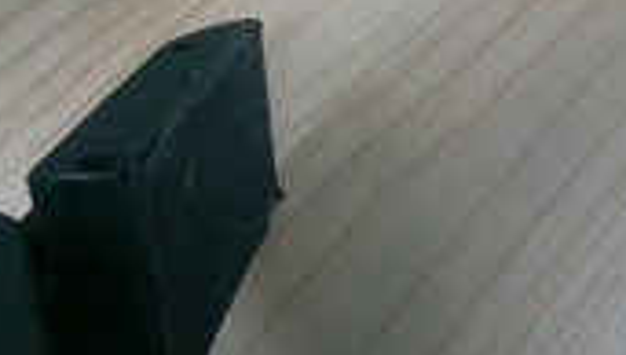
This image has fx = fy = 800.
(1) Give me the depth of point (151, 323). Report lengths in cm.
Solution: I'd say 7.4 cm.
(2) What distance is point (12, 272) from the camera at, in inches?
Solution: I'd estimate 2.7 in.
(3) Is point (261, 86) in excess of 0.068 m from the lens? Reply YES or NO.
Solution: YES
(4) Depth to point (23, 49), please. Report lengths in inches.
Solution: It's about 4.8 in away.
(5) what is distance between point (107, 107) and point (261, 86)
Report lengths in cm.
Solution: Somewhere around 2.0 cm.
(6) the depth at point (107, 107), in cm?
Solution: Close to 7.8 cm.
